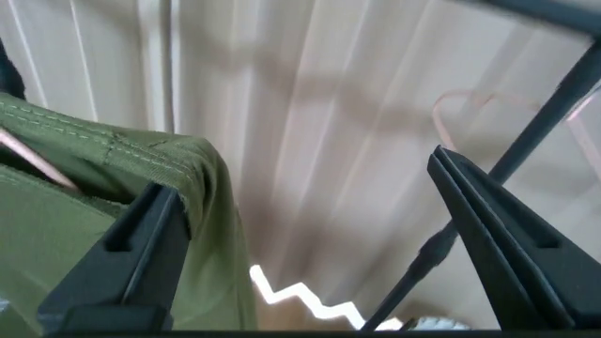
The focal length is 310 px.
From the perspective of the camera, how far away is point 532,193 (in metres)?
0.662

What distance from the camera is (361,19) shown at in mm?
478
